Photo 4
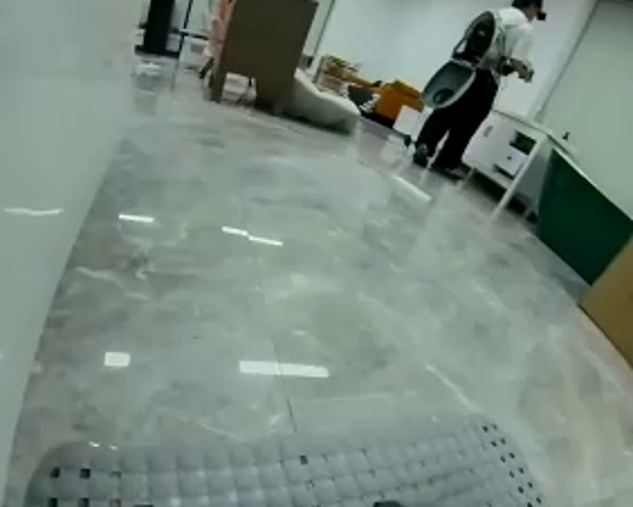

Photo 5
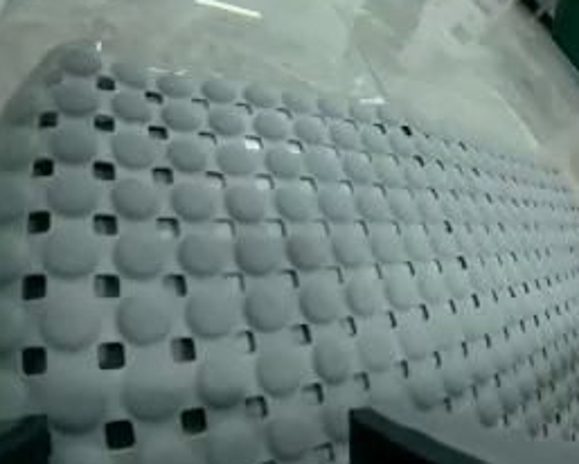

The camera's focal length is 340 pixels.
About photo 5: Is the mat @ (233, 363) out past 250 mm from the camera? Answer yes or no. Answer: No
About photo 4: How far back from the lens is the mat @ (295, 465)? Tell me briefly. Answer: Approximately 316 mm.
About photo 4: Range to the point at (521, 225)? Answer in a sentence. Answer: The point at (521, 225) sits about 2699 mm away.
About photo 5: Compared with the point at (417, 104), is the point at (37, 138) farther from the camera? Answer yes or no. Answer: No
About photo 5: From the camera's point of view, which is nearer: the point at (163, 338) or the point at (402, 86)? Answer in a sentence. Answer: The point at (163, 338) is the nearer one.
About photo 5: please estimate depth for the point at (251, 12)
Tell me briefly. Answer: About 280 mm.
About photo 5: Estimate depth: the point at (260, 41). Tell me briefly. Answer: Roughly 261 mm.
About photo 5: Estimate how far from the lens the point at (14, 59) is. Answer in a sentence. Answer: I'd say 152 mm.
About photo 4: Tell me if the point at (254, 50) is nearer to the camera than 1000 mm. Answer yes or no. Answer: No
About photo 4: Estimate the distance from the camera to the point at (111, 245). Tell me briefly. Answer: Close to 528 mm.
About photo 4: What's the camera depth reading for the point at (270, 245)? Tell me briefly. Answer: Approximately 718 mm.
